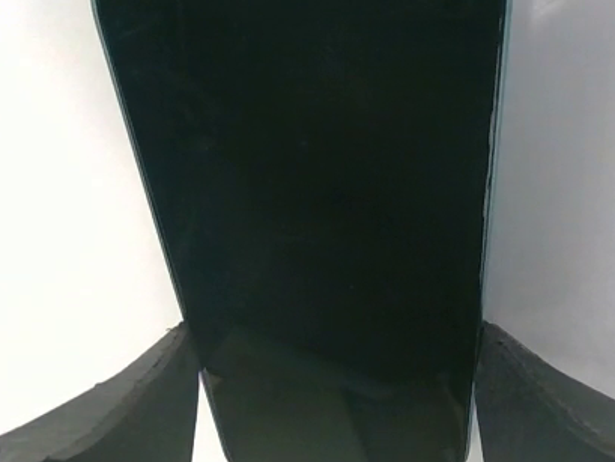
I need to know if the point at 278,75 is closer than 24 centimeters to the camera. Return JSON. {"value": true}
I need to know if the point at 293,419 is closer than 10 centimeters to the camera. Return JSON. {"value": false}
I need to know if the point at 360,3 is closer than 5 centimeters to the camera. Return JSON. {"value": false}
